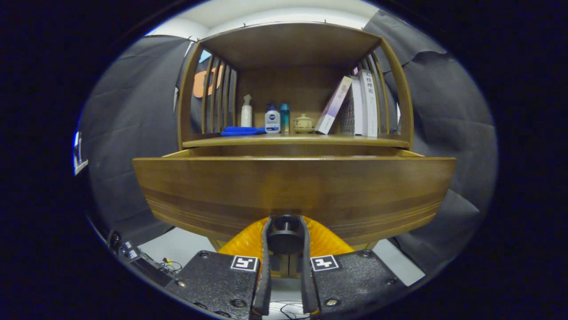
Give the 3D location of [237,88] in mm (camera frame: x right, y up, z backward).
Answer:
(-232, 387, -538)

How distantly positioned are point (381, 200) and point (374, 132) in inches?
13.26

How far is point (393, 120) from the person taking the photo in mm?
771

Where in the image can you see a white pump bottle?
(246,113)

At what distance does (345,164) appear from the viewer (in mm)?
127

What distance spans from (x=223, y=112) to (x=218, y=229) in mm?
494

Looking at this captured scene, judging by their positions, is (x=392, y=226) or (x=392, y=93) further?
(x=392, y=93)

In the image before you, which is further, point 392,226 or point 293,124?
point 293,124

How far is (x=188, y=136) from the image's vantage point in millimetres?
293

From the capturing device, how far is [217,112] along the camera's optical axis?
0.440 metres

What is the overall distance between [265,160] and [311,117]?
51.1 cm

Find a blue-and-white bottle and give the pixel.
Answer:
[272, 120]

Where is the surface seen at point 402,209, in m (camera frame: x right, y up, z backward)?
(0.160, -0.075, -0.138)

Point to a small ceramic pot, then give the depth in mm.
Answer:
(304, 122), 501 mm

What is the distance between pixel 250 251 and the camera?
0.076 metres

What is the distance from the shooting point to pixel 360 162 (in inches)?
4.99

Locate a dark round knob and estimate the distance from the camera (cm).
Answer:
(285, 238), 9.7 cm

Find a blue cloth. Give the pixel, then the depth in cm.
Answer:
(242, 131), 46.1 cm

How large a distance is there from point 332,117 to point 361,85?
0.186 m

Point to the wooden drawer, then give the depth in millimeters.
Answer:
(293, 191), 133 millimeters

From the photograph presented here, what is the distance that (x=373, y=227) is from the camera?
0.140 meters

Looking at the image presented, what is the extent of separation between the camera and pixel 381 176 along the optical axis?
0.129 metres
